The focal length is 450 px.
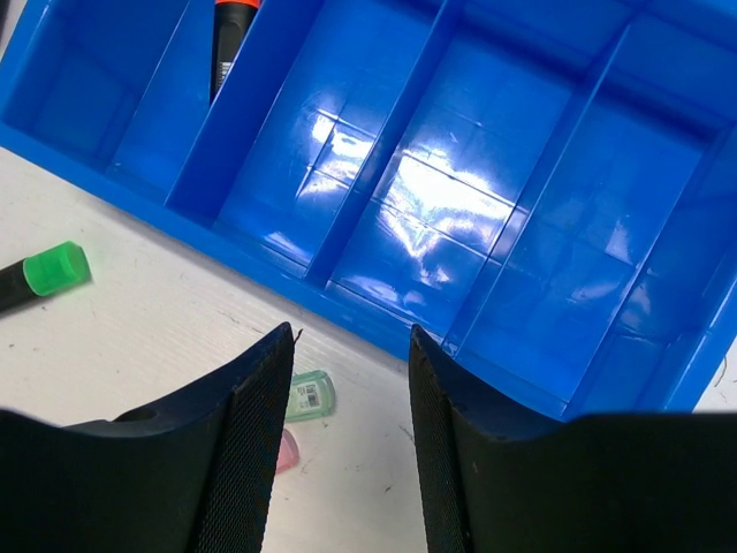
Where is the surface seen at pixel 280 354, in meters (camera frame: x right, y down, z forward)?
(-0.024, 0.019, 0.123)

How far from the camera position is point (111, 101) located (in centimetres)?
26.9

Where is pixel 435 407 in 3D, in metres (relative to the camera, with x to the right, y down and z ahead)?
(0.013, 0.024, 0.087)

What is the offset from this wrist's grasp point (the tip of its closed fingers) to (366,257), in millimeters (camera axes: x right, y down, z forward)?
(5, -32, 125)

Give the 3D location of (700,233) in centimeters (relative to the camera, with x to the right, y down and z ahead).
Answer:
(16.4, -2.5, 22.0)

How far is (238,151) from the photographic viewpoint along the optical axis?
0.270 metres

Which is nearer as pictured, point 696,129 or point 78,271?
point 696,129

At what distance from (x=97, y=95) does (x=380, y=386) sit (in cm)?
23.9

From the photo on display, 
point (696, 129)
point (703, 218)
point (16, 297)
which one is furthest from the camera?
point (16, 297)

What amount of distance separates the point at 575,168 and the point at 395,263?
119 mm

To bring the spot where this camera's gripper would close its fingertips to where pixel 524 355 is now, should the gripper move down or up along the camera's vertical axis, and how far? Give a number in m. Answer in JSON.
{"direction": "down", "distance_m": 0.026}

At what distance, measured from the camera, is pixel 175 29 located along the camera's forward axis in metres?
0.287

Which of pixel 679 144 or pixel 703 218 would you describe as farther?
pixel 679 144

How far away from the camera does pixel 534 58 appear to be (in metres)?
0.261

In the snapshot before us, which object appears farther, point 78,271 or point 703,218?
point 78,271

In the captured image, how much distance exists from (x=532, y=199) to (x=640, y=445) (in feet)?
0.700

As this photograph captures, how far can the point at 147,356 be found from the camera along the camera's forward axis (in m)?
0.293

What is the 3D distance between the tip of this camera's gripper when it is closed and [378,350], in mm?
132

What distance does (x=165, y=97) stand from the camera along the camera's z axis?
28.7cm

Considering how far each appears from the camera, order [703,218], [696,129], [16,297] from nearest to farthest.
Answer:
[703,218]
[696,129]
[16,297]

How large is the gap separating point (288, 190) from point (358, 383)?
127mm

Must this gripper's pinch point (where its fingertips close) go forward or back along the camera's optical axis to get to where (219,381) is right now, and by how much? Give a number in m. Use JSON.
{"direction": "back", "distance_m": 0.055}

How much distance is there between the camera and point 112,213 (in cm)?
29.5

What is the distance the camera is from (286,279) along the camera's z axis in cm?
19.7

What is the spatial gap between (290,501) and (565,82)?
0.305m

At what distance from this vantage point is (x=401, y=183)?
271mm

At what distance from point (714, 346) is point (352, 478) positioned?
0.671 ft
